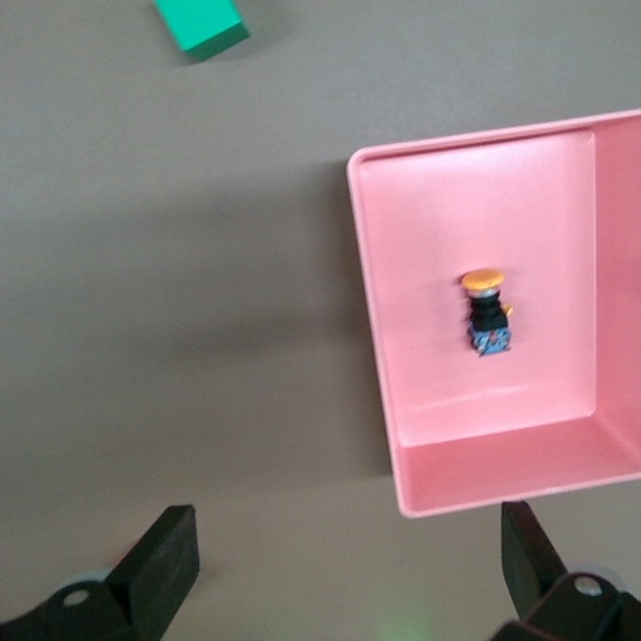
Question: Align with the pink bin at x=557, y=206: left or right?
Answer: To reach the pink bin at x=557, y=206, the hand has to go right.

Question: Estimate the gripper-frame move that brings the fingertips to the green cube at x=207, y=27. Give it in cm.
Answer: For the jaws to reach the green cube at x=207, y=27, they need to travel 11.6 cm left, 25.0 cm up and 24.3 cm forward.

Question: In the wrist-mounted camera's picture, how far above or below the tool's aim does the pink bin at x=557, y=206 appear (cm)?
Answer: Seen from the wrist camera, the pink bin at x=557, y=206 sits off the gripper axis vertically, at 13.1 cm up.

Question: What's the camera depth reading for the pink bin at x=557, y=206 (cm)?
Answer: The picture puts the pink bin at x=557, y=206 at a depth of 48.2 cm.

